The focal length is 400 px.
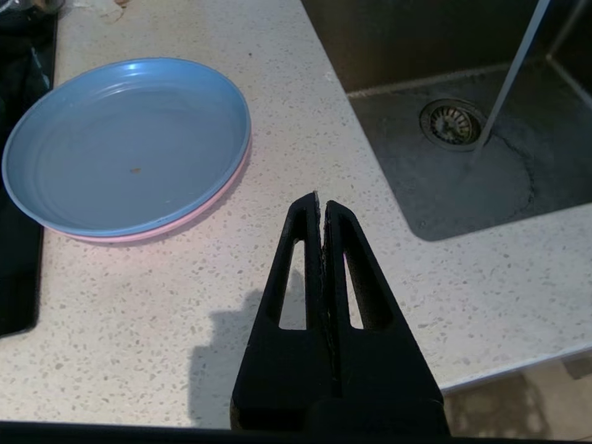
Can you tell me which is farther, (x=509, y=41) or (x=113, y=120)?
(x=509, y=41)

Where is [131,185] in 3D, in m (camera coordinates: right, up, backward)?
(-0.138, 0.030, -0.330)

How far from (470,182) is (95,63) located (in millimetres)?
518

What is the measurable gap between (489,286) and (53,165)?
361mm

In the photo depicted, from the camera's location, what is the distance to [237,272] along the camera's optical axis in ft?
0.987

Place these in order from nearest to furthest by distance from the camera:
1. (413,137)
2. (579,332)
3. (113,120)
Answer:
(579,332) → (113,120) → (413,137)

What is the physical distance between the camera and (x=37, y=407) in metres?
0.257

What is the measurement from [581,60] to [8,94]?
828 mm

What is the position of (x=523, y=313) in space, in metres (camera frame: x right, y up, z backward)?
(0.156, -0.063, -0.281)

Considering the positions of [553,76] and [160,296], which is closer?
[160,296]

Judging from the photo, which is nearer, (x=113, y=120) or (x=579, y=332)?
(x=579, y=332)

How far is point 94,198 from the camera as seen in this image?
32.2 cm

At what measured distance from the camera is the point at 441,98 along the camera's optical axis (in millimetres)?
698

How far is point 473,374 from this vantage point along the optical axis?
26.0cm

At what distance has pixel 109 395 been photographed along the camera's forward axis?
10.29 inches

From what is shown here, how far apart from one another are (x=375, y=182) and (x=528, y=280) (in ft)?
0.439

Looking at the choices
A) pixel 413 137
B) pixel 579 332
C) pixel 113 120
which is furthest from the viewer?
pixel 413 137

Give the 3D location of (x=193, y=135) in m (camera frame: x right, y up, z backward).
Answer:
(-0.091, 0.077, -0.354)

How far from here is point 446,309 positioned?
0.281 meters

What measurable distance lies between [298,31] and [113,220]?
29.0 centimetres

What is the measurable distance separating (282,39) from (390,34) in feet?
0.850

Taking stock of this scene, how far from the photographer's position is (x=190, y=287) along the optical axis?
0.297 meters

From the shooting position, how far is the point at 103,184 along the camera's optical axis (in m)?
0.330
